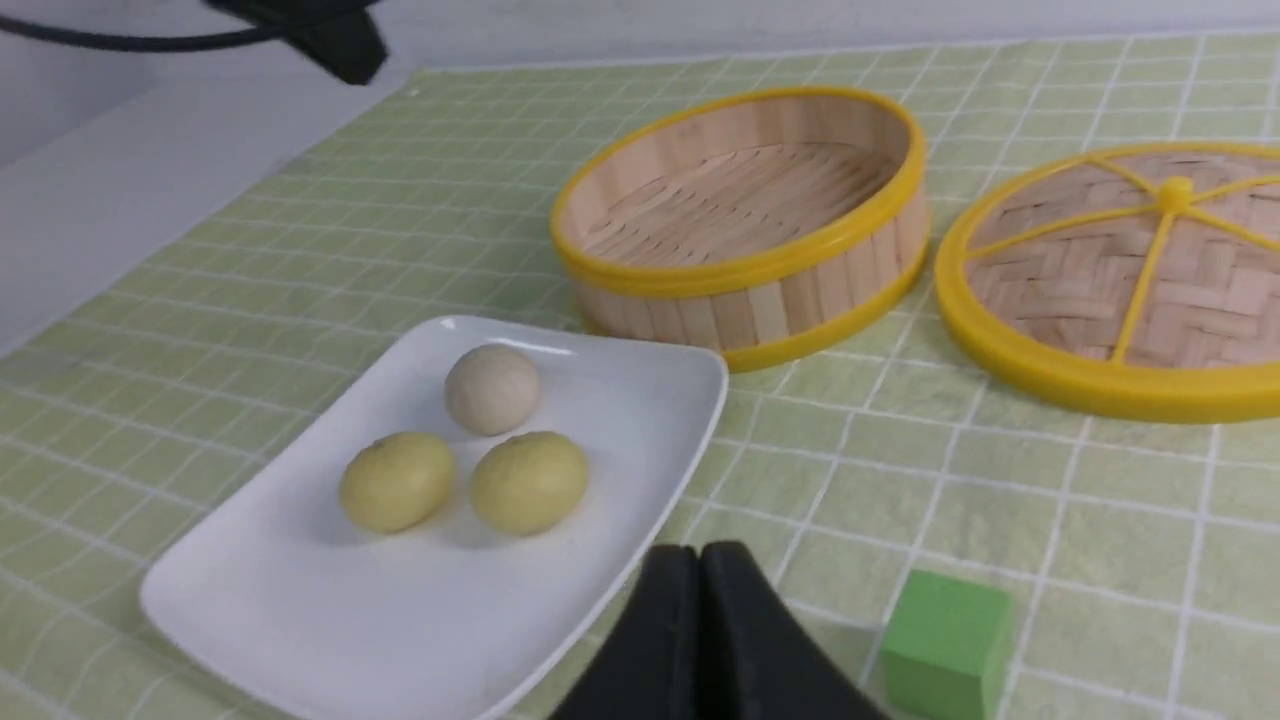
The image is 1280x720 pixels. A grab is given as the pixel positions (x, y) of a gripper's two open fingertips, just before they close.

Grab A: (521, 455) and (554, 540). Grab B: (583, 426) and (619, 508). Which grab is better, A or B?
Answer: A

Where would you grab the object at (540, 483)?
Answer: [[465, 482], [599, 522]]

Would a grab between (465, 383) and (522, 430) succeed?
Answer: Yes

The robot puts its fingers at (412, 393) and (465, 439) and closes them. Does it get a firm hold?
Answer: No

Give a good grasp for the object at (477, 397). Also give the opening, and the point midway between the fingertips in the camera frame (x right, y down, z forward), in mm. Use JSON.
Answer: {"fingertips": [[436, 432], [558, 369]], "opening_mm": 73, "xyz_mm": [-87, 13, 491]}

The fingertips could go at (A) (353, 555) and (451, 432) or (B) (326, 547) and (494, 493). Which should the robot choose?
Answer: A

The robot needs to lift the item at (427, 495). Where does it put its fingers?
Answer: [[321, 524], [490, 461]]

